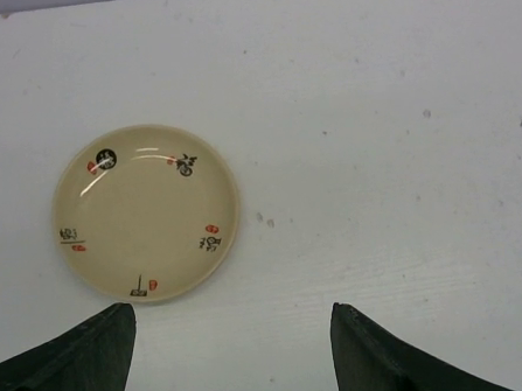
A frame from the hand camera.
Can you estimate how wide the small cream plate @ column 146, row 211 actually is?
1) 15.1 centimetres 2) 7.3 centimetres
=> 1
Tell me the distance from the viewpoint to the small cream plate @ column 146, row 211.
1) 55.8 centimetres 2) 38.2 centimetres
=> 2
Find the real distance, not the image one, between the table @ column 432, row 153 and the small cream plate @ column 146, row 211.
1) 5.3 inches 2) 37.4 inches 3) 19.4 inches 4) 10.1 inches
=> 4
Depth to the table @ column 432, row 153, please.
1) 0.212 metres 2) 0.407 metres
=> 2
